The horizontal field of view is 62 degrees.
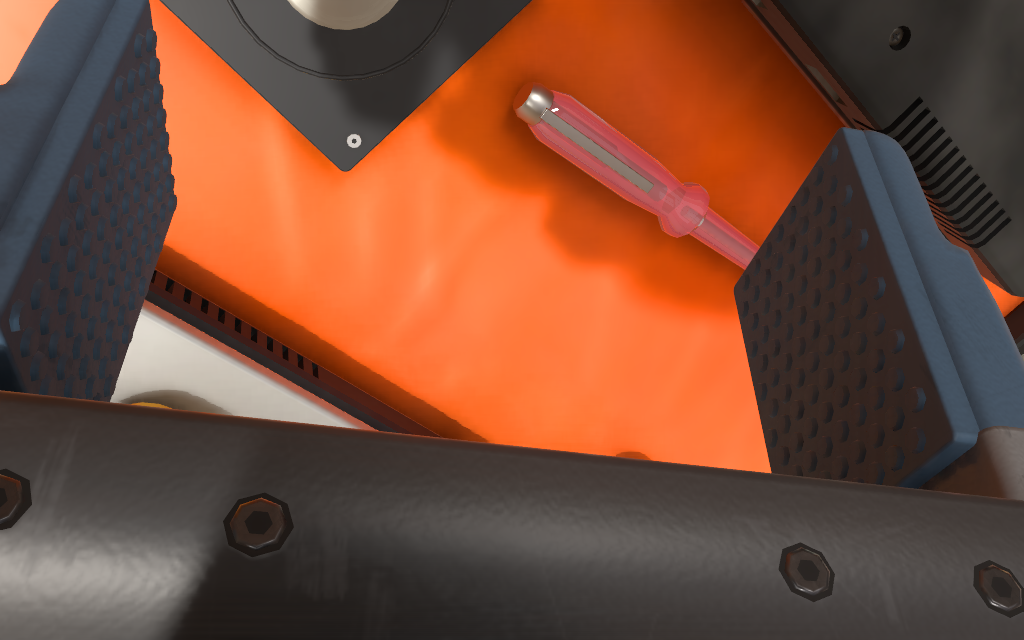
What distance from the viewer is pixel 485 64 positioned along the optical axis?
0.707 feet

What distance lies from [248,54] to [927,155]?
0.17 m

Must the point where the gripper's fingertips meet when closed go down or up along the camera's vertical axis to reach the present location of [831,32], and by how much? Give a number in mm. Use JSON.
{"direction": "up", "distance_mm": 45}

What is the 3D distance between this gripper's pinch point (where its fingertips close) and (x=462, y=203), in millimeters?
104

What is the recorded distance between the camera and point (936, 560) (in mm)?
72

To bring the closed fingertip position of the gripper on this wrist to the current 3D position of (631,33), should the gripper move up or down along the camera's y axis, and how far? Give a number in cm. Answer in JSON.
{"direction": "up", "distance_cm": 5.1}

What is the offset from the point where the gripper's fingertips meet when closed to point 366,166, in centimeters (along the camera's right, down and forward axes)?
(-3.5, -1.7, 9.2)

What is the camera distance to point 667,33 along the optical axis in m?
0.22

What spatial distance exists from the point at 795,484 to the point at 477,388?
19.4cm

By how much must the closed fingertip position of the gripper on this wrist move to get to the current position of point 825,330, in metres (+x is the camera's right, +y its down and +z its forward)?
(0.047, 0.025, -0.010)

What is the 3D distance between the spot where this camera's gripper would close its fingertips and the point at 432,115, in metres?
0.10

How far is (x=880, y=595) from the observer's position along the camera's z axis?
0.07m

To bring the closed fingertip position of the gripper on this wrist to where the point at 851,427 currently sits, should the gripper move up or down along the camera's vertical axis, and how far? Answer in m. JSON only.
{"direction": "down", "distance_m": 0.037}

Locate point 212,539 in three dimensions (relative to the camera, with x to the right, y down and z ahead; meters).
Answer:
(-0.021, 0.016, 0.060)

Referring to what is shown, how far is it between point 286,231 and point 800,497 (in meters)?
0.18

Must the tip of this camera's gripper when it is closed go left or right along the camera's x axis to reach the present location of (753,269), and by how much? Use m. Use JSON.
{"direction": "right", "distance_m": 0.044}

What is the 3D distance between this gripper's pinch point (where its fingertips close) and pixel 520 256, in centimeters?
11.7

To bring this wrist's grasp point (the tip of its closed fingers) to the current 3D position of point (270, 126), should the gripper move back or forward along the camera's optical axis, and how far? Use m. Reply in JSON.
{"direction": "forward", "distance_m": 0.081}

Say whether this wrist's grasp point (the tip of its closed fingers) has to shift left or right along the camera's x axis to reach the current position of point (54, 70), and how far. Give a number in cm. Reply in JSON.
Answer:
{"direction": "left", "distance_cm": 4.7}

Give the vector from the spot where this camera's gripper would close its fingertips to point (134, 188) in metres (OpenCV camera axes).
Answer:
(-0.046, 0.006, -0.018)
